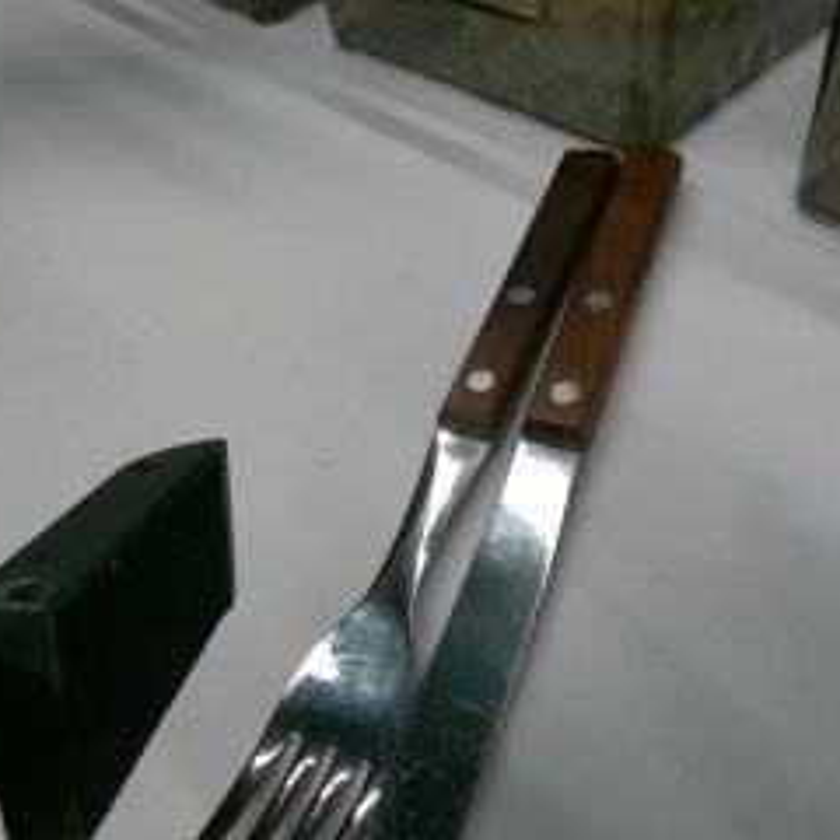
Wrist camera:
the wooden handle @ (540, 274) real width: 1.4 cm.
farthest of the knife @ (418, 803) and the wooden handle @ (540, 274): The wooden handle.
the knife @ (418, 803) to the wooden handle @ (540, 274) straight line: 11.4 cm.
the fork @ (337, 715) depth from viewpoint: 12.7 cm.
